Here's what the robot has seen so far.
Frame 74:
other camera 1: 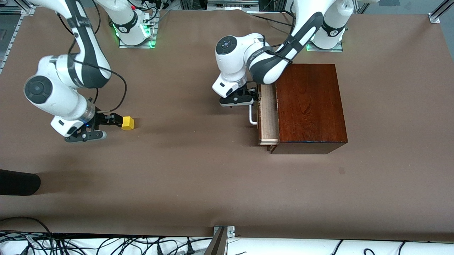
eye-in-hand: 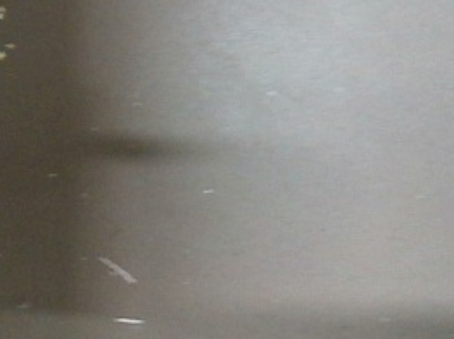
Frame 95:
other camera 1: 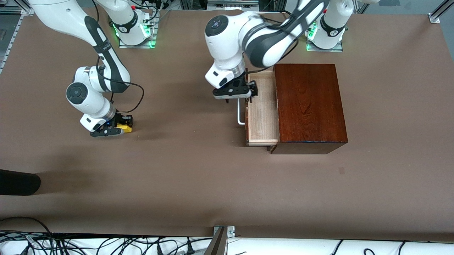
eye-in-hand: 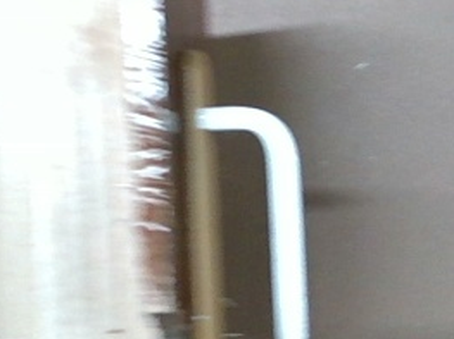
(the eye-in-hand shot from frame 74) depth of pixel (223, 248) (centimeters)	27.1
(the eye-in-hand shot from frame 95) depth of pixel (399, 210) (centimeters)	35.8
